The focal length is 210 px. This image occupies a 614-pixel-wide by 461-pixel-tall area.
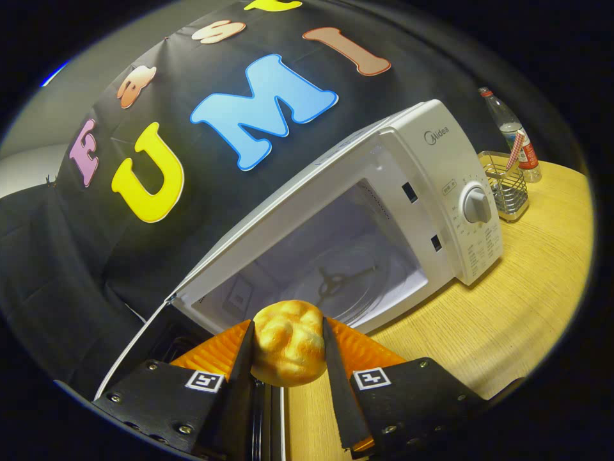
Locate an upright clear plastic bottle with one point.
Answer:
(510,131)

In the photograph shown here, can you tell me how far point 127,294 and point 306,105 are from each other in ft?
3.296

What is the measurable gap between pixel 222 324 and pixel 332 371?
0.200 metres

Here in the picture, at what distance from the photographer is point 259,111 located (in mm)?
465

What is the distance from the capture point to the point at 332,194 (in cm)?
17.2

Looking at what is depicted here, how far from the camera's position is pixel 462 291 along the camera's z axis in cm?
20.9

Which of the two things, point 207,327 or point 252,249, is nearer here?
point 252,249

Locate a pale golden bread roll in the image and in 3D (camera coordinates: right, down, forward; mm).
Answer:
(288, 342), at (-10, 78, 110)

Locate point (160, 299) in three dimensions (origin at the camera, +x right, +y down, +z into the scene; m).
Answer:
(-0.551, 0.296, 0.610)

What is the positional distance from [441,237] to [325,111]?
46.4 cm

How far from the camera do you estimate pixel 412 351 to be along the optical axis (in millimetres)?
190

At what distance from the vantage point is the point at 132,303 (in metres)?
0.597

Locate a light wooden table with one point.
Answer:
(513, 320)

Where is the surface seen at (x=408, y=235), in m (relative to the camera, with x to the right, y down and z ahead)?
(0.107, 0.006, 0.203)

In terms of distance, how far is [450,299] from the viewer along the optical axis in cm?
21.4

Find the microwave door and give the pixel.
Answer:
[142, 339]

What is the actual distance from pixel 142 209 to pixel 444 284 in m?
0.804

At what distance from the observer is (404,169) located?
0.538 feet

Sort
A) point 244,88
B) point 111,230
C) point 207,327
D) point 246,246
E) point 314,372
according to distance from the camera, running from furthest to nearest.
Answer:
point 111,230
point 244,88
point 207,327
point 246,246
point 314,372

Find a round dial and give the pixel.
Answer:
(476, 205)

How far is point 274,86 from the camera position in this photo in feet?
1.424

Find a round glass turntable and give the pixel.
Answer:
(350, 278)
